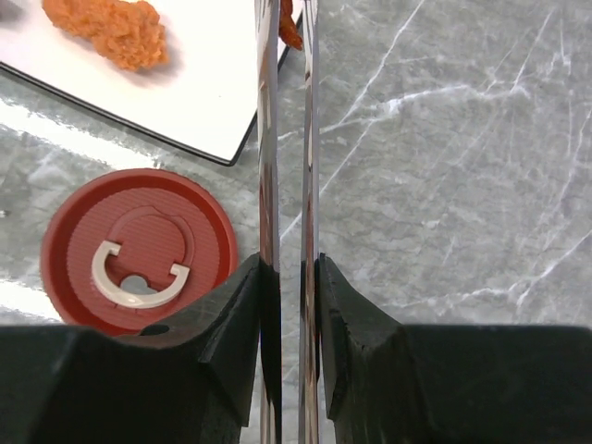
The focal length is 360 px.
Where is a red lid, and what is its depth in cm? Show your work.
Position in the image: (149, 224)
Edge pixels: (47, 293), (216, 201)
Size in the image = sqrt((216 - 47)^2 + (293 - 201)^2) = 192 px
Real size ≈ 11.2 cm
Distance = focal length * real size / size in the image = 360 * 11.2 / 192 = 21.0 cm
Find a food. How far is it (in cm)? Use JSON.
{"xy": [124, 31], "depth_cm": 19.9}
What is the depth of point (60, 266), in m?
0.216
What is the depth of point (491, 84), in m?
0.329
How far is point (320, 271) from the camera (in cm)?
12.6
